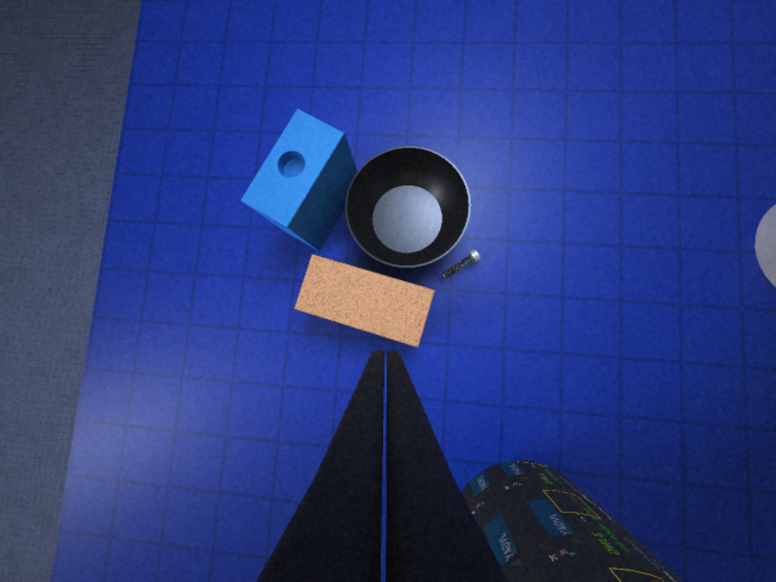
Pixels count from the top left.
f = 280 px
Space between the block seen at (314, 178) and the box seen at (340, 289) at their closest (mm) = 12 millimeters
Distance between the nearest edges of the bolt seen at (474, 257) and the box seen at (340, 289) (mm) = 17 millimeters
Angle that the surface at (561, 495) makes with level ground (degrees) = 87 deg
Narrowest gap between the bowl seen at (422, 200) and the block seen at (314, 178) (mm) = 5 millimeters
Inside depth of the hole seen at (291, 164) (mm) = 9 millimeters
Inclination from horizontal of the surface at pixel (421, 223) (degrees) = 0 deg
